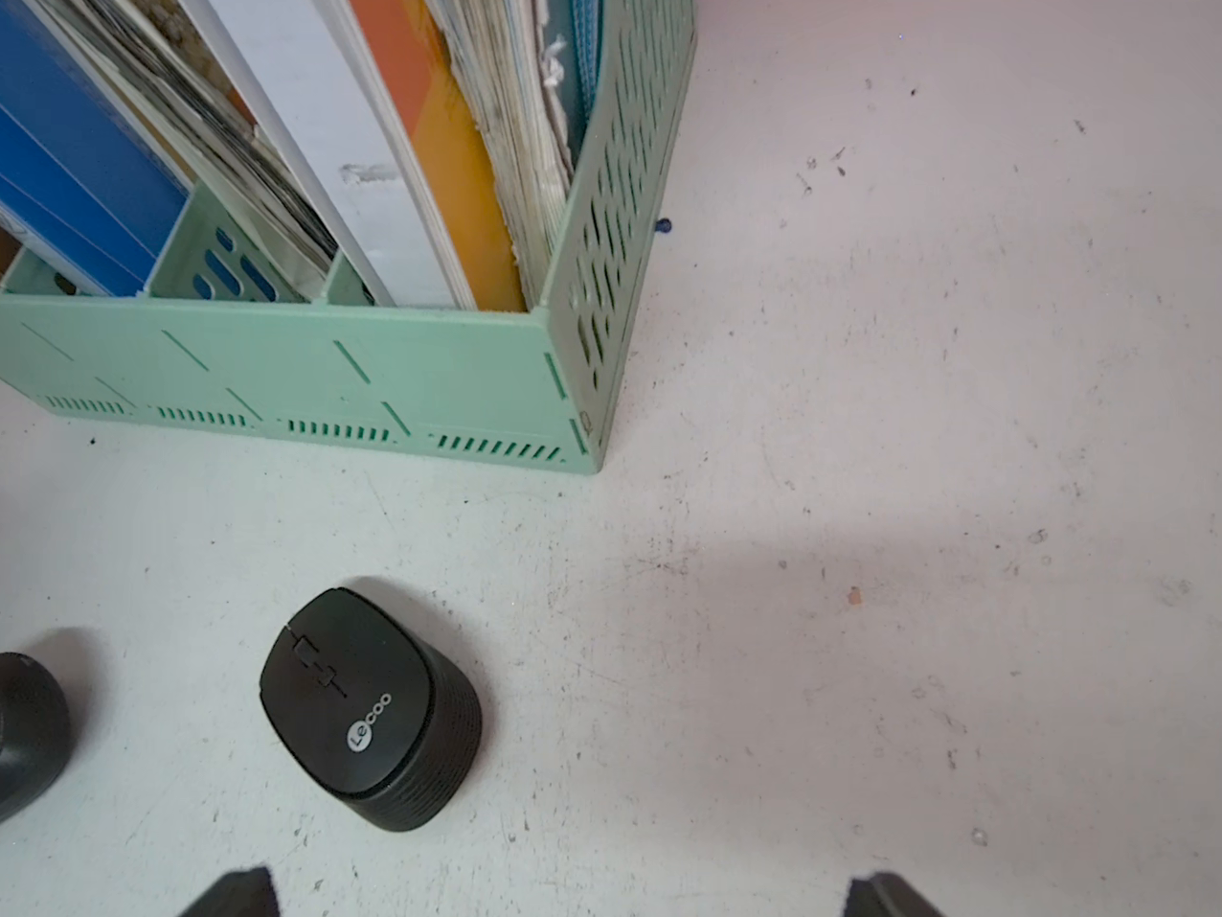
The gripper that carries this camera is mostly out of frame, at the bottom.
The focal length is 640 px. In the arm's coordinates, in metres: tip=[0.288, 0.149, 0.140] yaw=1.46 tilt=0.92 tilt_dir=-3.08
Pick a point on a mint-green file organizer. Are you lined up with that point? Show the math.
Mint-green file organizer: at (452, 384)
Going straight down, the gripper lands at: (661, 890)
Error right in the picture: about -0.064 m
Error up in the picture: about 0.156 m
Picture right, in the arm's axes = (cos(yaw), sin(yaw)) = (cos(1.46), sin(1.46)) = (0.111, 0.994)
Picture up, in the arm's axes = (-sin(yaw), cos(yaw)) = (-0.994, 0.111)
Move = error right * picture right + error up * picture up = -0.064 * (0.111, 0.994) + 0.156 * (-0.994, 0.111) = (-0.162, -0.046) m
Target = tip + move = (0.288, 0.149) + (-0.162, -0.046) = (0.126, 0.103) m
Distance to move = sqrt((-0.162)^2 + (-0.046)^2) = 0.168 m
Lined up (within 0.02 m)? 0.168 >= 0.02, so no
